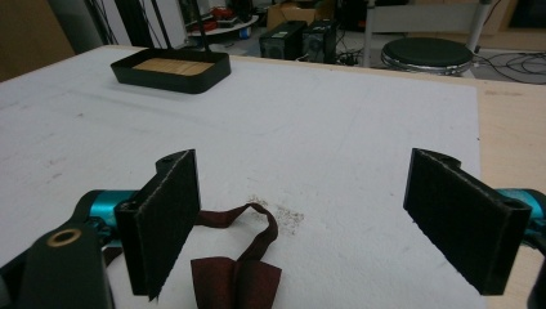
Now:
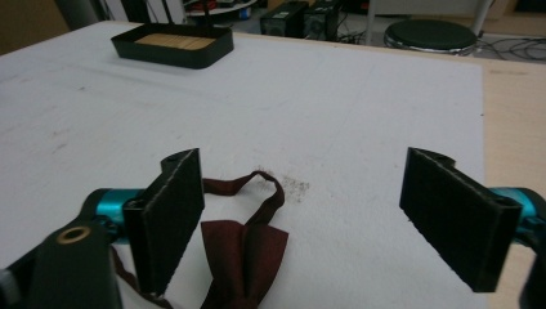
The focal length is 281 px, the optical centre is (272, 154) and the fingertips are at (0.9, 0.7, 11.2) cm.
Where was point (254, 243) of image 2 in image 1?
[245, 282]
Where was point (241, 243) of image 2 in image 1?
[232, 282]
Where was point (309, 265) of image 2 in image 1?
[303, 304]
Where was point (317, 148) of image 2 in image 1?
[312, 176]
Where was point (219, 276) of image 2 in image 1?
out of view
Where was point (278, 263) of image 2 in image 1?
[270, 303]
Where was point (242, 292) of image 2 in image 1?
out of view
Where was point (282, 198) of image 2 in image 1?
[275, 232]
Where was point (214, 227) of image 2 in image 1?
[204, 264]
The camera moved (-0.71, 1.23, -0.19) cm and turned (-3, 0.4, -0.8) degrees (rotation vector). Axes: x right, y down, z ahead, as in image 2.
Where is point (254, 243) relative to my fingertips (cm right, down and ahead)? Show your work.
In image 1: (245, 282)
Lens distortion: small
Corrected for the turn = (245, 282) rotated by (3, -0.4, 0.8) degrees = (242, 264)
Shift in y = 264 - 243 = 21 px
Pixels from centre = 264 - 154 = 110 px
Depth = (focal length * move down - pixels from centre * move ahead) / shift = (281 * 1.23 - 110 * (-0.19)) / 21 = (345.63 - (-20.9)) / 21 = 366.53 / 21 = 17.5 cm
Right of the camera = (x - centre x) * depth / focal length = (254 - 272) * 17.5 / 281 = -1.1 cm
Down from the camera = (y - centre y) * depth / focal length = (243 - 154) * 17.5 / 281 = 5.5 cm
From the fingertips = (right, down, depth) - fingertips = (-1.1, 5.5, 17.5) - (0.9, 0.7, 11.2) = (-2.0, 4.8, 6.3) cm
Would the fingertips close on that exact spot? no
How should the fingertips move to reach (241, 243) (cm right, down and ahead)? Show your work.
In image 1: (232, 282)
Lens distortion: small
Corrected for the turn = (232, 282) rotated by (3, -0.4, 0.8) degrees = (229, 264)
Shift in y = 264 - 243 = 21 px
Pixels from centre = 264 - 154 = 110 px
Depth = (focal length * move down - pixels from centre * move ahead) / shift = (281 * 1.23 - 110 * (-0.19)) / 21 = (345.63 - (-20.9)) / 21 = 366.53 / 21 = 17.5 cm
Right of the camera = (x - centre x) * depth / focal length = (241 - 272) * 17.5 / 281 = -1.9 cm
Down from the camera = (y - centre y) * depth / focal length = (243 - 154) * 17.5 / 281 = 5.5 cm
From the fingertips = (right, down, depth) - fingertips = (-1.9, 5.5, 17.5) - (0.9, 0.7, 11.2) = (-2.8, 4.8, 6.3) cm
Would the fingertips close on that exact spot? no
